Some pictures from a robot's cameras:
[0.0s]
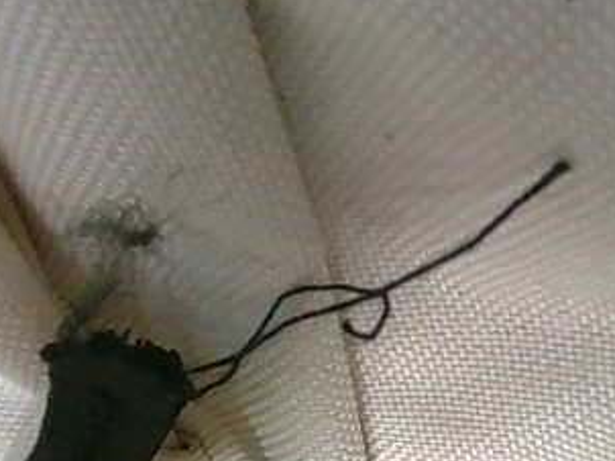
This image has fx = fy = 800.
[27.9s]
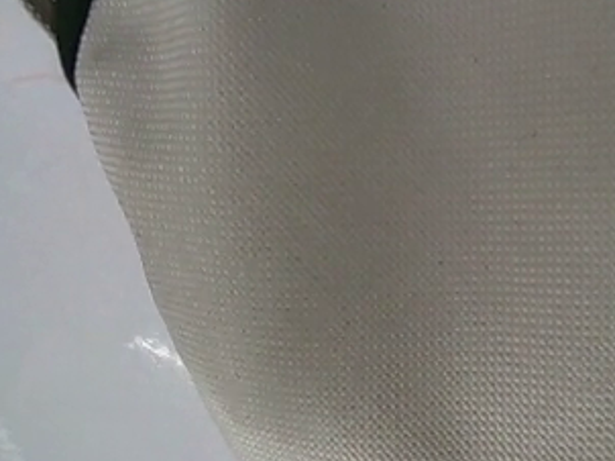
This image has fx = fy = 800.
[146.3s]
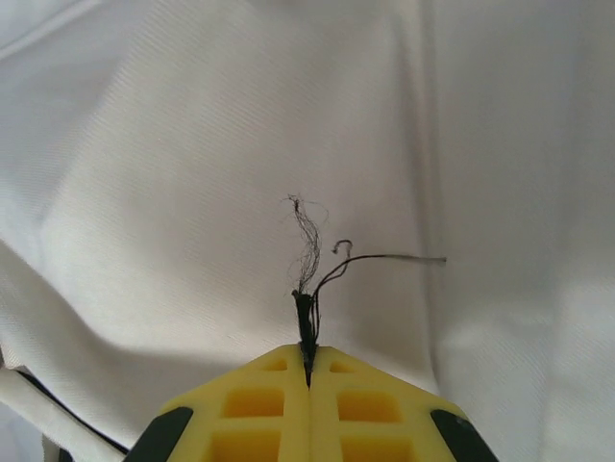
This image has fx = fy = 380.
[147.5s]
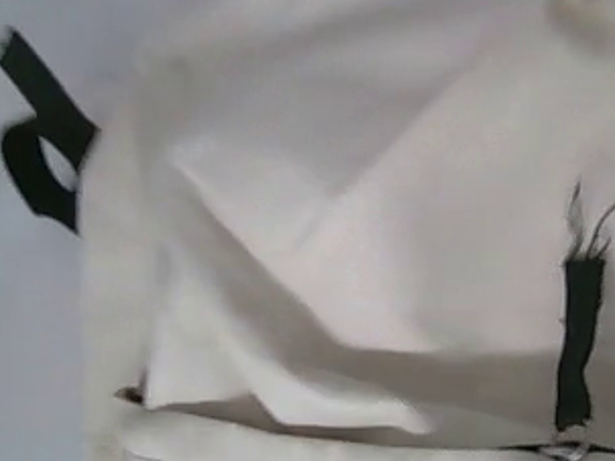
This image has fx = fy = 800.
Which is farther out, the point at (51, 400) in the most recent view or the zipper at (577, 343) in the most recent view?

The point at (51, 400) in the most recent view.

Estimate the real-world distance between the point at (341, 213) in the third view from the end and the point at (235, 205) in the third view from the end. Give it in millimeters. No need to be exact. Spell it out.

Thirteen millimetres.

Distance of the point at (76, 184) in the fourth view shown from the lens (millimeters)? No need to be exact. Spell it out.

Four hundred sixty-four millimetres.

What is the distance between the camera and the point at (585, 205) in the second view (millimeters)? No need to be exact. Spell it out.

Ninety-six millimetres.

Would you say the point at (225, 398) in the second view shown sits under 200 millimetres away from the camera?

Yes.

